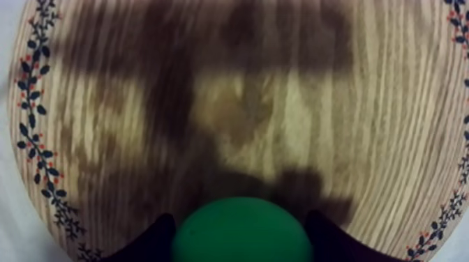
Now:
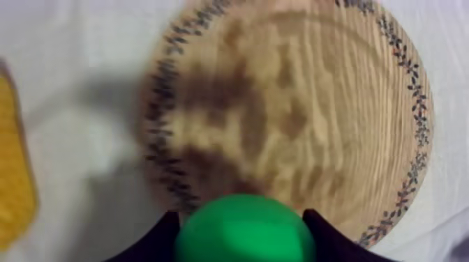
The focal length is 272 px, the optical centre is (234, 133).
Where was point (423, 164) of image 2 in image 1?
[457, 209]
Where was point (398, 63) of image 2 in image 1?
[454, 36]
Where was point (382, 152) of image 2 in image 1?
[401, 184]
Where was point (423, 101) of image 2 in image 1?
out of view
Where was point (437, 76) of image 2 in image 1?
out of view
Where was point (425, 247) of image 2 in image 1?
out of view
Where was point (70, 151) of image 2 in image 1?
out of view
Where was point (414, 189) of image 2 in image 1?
[433, 243]
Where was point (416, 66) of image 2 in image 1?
out of view
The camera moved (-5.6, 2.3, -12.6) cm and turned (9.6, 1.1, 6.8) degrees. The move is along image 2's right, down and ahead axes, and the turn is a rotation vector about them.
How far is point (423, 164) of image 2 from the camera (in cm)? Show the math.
Match in image 1: (457, 209)
Lens distortion: too large to triangulate
Estimated depth ≈ 26.4 cm
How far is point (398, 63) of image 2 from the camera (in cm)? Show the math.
Match in image 1: (454, 36)
Lens distortion: too large to triangulate
Estimated depth ≈ 25.9 cm
